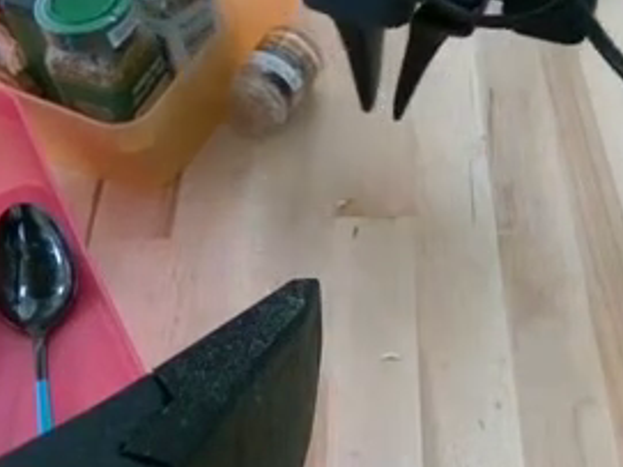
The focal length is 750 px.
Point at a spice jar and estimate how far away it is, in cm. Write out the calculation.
Position in the image: (104, 54)
Endpoints: (50, 74), (141, 24)
Apparent size = √((141 − 50)² + (74 − 24)²) = 104 px
True size ≈ 5.5 cm
Distance = focal length × true size ÷ apparent size = 750 × 5.5 ÷ 104 = 39.7 cm
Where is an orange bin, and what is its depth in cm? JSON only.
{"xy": [134, 150], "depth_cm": 38.8}
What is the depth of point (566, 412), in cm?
35.4
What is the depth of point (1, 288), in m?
0.361
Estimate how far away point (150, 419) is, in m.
0.065
